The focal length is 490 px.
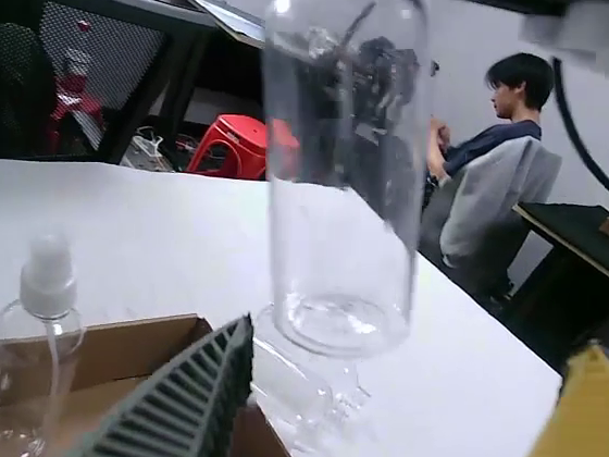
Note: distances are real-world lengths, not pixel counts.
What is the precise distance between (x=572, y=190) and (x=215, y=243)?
2.21m

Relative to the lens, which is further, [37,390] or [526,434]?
[526,434]

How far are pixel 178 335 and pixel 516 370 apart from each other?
435 mm

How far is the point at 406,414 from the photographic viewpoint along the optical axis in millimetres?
435

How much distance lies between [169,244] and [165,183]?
0.410ft

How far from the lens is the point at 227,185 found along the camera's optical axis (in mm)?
657

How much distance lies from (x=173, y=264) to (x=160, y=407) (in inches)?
15.27

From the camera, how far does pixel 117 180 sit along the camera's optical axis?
0.54m

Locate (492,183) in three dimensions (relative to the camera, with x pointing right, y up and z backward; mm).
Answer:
(618, 149, -1634)

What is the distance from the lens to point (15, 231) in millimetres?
406

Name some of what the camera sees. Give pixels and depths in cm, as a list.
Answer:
- cardboard box (117,349): 30.8 cm
- table (139,213): 50.9 cm

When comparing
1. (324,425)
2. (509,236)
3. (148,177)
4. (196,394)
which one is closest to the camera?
(196,394)

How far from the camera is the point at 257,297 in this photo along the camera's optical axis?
0.48 meters

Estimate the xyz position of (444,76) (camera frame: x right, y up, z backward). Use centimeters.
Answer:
(83.5, 90.7, -295.2)

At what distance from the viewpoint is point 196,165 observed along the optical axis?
6.631ft

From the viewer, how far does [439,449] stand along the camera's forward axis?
16.42 inches

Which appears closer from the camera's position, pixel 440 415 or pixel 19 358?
pixel 19 358

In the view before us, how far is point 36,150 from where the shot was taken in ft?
1.97
